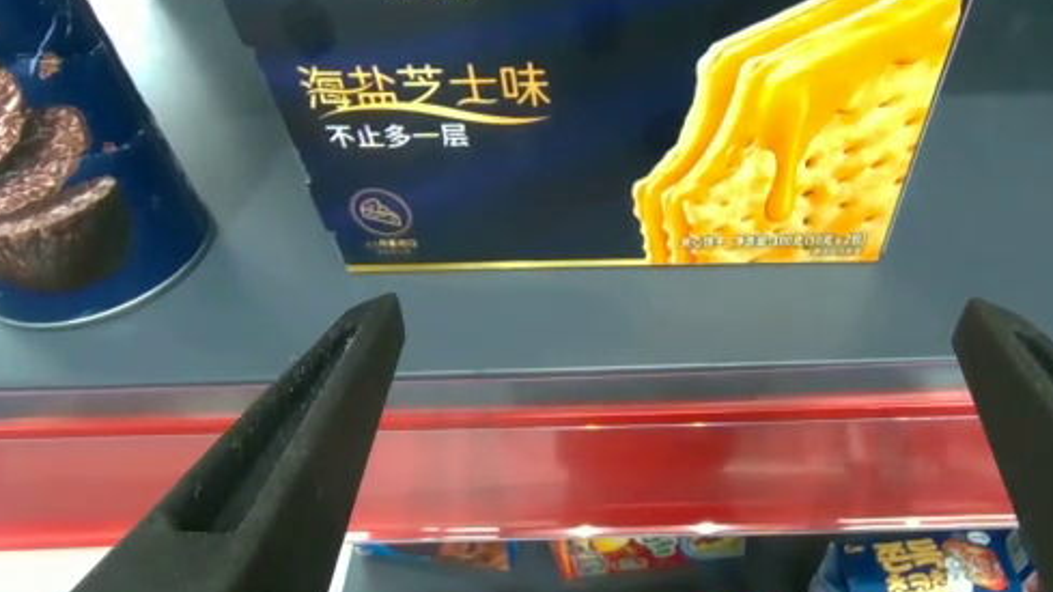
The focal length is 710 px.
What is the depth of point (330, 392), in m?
0.098
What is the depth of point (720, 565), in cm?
53.5
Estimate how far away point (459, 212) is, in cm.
18.9
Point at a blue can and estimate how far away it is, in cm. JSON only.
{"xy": [39, 164], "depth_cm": 16.7}
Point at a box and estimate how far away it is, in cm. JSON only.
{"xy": [642, 119], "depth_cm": 16.8}
